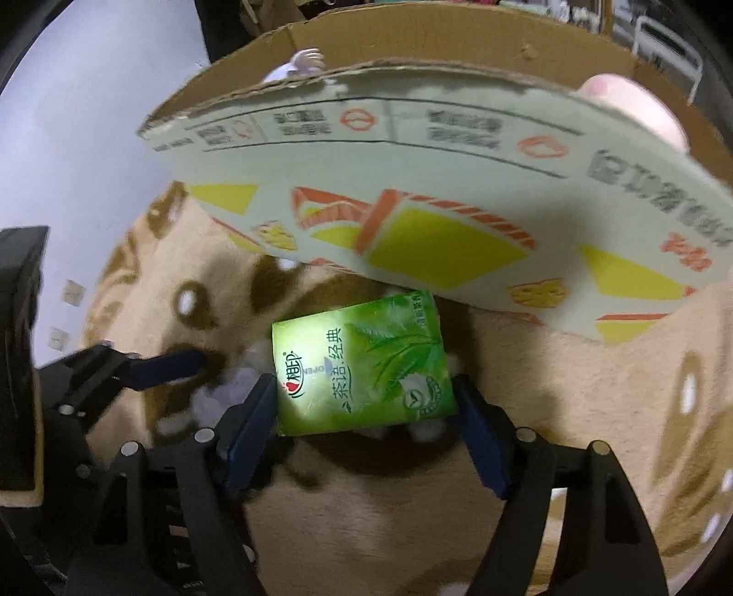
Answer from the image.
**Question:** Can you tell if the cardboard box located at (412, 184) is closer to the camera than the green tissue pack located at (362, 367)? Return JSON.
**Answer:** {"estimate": true}

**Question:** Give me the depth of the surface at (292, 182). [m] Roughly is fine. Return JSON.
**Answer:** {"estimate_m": 0.09}

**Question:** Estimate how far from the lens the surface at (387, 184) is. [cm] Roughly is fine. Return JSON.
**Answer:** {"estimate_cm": 8}

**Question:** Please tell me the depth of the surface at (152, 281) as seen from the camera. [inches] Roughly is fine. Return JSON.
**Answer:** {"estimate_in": 8}

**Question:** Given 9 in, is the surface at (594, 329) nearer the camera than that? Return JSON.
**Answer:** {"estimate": true}

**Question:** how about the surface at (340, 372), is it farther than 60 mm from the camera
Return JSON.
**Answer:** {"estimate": true}

